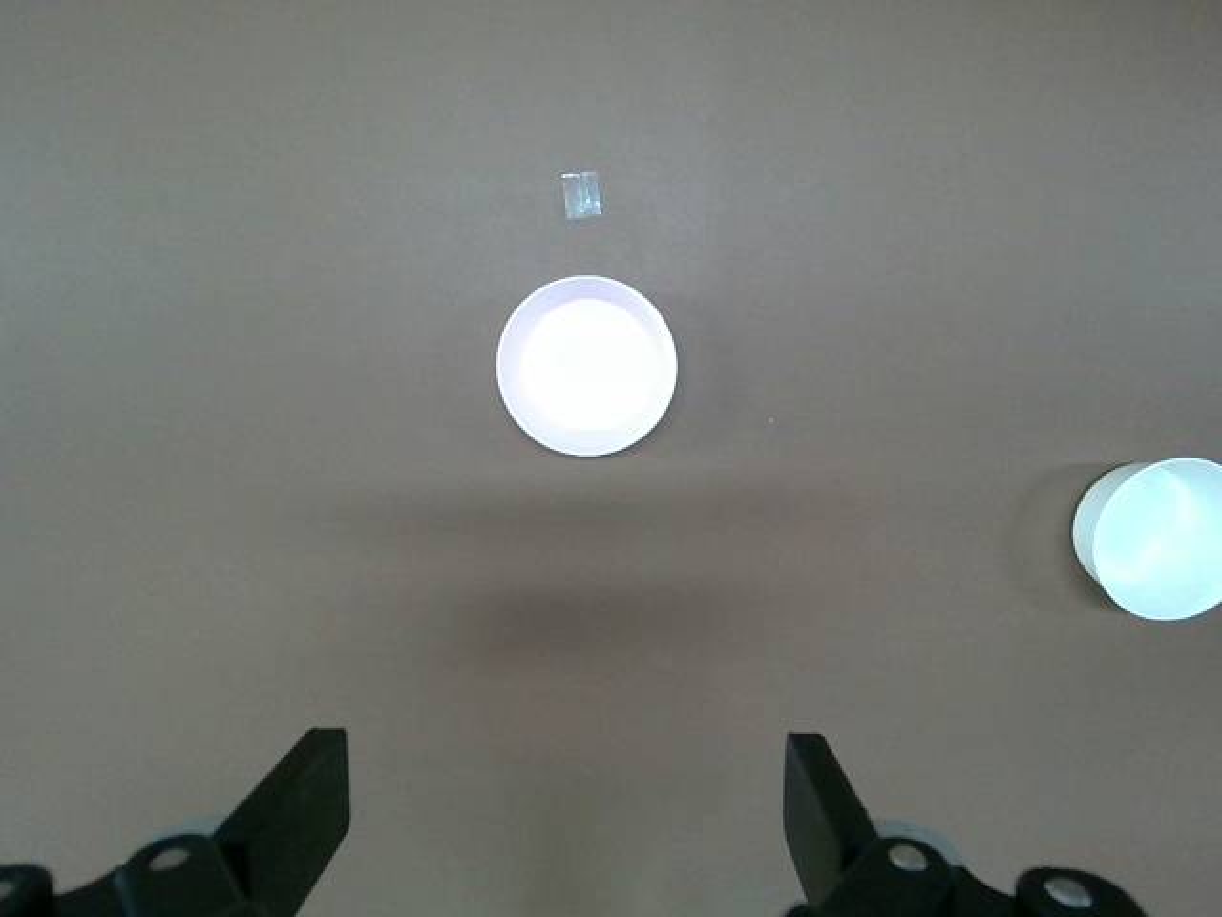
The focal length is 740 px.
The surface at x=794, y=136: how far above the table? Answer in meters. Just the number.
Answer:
0.000
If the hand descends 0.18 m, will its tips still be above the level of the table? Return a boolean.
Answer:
True.
